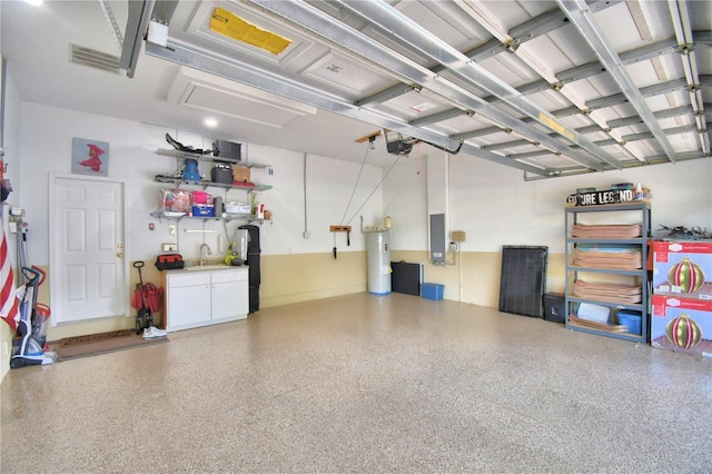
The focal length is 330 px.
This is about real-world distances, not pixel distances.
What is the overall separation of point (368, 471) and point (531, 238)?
502 centimetres

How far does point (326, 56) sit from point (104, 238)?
179 inches

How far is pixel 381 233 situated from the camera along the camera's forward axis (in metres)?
7.55

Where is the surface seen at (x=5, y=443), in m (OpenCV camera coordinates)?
(-2.33, 1.37, 2.18)

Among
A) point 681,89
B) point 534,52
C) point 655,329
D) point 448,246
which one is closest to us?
point 534,52

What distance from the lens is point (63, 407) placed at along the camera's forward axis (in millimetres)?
2658

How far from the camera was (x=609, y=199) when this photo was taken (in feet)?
14.4

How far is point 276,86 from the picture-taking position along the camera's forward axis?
228 centimetres

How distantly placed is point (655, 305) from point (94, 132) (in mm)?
7699

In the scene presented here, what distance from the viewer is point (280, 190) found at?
6512mm

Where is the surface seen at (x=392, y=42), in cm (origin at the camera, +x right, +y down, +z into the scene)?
(21, -112, 190)

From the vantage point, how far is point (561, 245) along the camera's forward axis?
535 cm

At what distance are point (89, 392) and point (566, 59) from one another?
4587mm

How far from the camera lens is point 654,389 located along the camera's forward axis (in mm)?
2855

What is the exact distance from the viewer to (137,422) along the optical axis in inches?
95.4

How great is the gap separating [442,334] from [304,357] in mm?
1937

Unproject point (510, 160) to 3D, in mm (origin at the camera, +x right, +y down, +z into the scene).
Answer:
(2135, -1056, 4551)

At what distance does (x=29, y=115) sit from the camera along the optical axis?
13.8ft

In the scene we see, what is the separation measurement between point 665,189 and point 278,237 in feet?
20.2

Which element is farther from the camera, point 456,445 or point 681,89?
point 681,89

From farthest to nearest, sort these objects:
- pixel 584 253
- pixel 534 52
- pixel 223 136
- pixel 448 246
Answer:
pixel 448 246 → pixel 223 136 → pixel 584 253 → pixel 534 52

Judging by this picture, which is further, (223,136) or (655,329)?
(223,136)

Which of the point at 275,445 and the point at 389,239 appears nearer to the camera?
the point at 275,445
